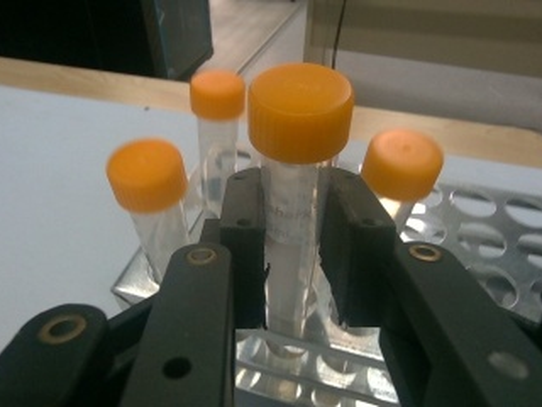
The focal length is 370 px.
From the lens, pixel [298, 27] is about 259.0 centimetres away.
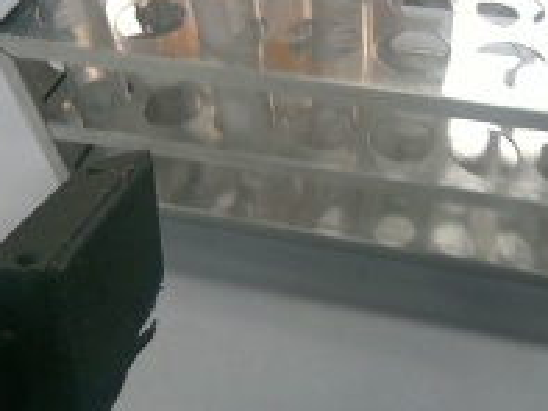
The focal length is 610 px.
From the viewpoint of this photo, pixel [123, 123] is 17.5 centimetres away.
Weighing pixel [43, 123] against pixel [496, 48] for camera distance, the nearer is pixel [496, 48].
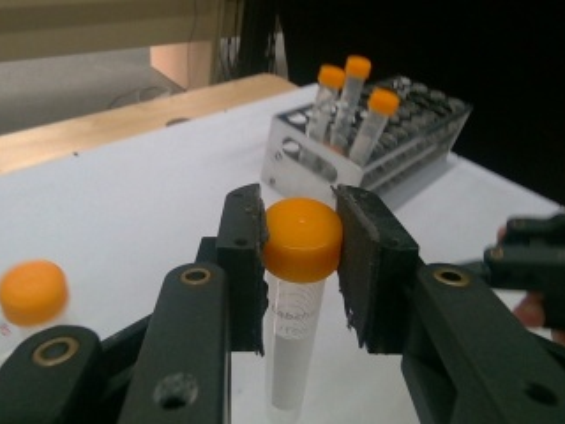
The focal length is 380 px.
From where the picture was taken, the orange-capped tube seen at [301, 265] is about 9.7 centimetres away.
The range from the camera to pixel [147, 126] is 47.3 centimetres.
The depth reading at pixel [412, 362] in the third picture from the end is 6.9 centimetres.
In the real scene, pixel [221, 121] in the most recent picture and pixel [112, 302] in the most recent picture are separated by 28.5 centimetres, point to point.
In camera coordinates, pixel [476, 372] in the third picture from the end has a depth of 4.7 centimetres.
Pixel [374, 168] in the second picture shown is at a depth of 16.2 centimetres.
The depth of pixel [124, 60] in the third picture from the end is 139.5 centimetres.
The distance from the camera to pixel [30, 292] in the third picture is 12.0 centimetres.
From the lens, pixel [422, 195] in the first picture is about 10.6 centimetres away.
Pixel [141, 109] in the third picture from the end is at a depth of 37.0 centimetres.
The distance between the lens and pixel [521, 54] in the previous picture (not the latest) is 14.4 centimetres.
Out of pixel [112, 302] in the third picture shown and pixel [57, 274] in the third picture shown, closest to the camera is pixel [57, 274] in the third picture shown.
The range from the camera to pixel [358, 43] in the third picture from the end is 134.8 centimetres.
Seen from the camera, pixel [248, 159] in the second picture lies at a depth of 17.0 centimetres.
